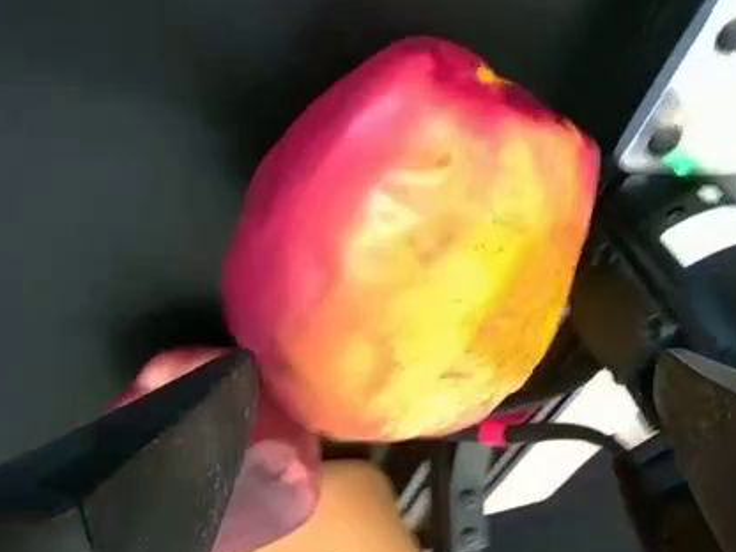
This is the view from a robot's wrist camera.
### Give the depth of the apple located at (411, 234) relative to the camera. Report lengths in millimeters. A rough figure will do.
107

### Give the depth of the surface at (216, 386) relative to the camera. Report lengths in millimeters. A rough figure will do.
89

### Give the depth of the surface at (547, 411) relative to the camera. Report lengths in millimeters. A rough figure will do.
283

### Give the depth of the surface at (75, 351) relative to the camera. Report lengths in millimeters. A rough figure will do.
190

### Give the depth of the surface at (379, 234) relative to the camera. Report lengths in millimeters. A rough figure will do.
106

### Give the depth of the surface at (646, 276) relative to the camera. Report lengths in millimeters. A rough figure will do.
151

